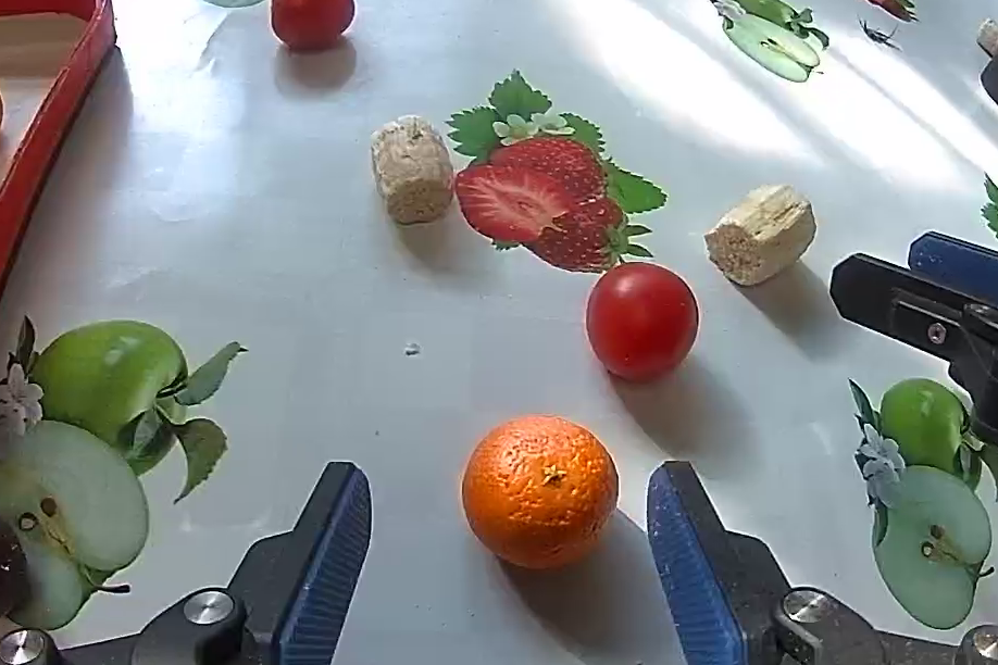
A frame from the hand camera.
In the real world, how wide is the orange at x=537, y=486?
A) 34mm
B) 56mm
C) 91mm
A
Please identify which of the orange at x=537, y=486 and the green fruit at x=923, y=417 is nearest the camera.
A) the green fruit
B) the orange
B
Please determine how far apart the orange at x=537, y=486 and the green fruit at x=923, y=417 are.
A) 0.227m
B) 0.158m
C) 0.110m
B
